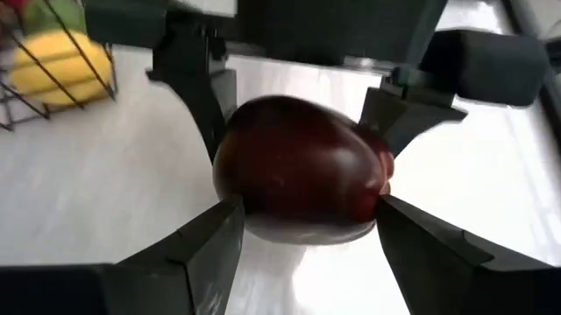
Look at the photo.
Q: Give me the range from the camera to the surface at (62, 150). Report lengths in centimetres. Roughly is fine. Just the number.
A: 21
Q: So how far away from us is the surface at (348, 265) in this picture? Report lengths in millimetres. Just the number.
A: 203
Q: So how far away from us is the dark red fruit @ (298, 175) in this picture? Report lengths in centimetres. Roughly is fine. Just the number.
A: 10
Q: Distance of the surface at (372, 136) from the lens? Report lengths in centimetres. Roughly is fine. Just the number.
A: 12
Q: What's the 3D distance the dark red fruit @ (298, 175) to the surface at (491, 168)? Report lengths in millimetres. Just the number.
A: 239
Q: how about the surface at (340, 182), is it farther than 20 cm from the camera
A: no
